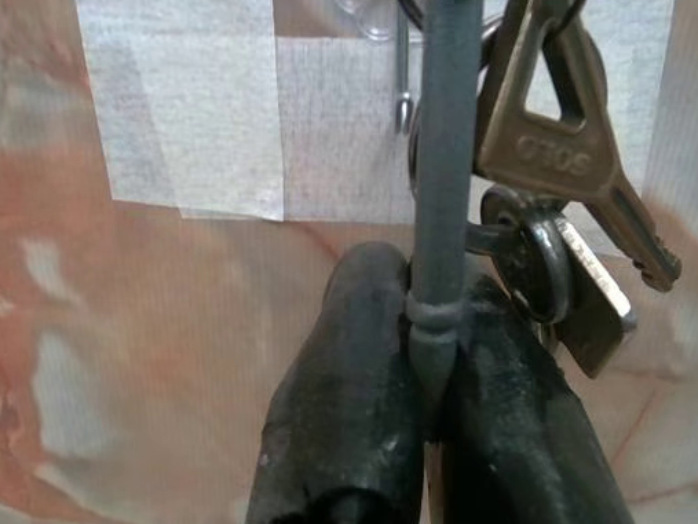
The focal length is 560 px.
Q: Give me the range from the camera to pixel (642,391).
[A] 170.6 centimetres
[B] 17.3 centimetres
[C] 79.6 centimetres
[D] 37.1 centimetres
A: B
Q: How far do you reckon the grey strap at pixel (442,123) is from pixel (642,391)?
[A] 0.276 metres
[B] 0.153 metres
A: B
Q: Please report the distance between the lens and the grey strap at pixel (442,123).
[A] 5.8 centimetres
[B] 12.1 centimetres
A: A
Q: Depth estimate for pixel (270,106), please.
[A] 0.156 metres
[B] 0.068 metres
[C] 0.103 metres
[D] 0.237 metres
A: A
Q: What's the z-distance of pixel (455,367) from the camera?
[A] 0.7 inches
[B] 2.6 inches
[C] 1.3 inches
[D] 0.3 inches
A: B
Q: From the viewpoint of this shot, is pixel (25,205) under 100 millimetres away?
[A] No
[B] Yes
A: A
